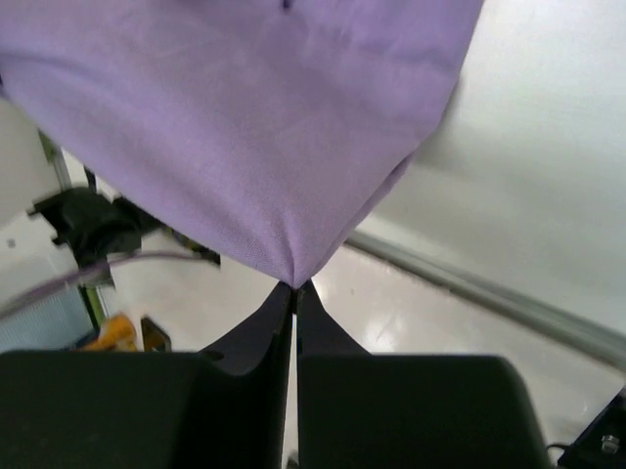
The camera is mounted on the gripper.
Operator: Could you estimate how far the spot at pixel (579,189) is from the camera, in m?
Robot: 0.232 meters.
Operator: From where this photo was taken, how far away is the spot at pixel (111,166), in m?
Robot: 0.171 meters.
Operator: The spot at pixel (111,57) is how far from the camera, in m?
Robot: 0.179 meters.
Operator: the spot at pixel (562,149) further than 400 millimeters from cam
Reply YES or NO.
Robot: NO.
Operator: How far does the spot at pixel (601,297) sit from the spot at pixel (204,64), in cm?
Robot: 28.6 centimeters.
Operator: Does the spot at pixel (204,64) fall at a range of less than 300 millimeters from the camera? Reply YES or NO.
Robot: YES.
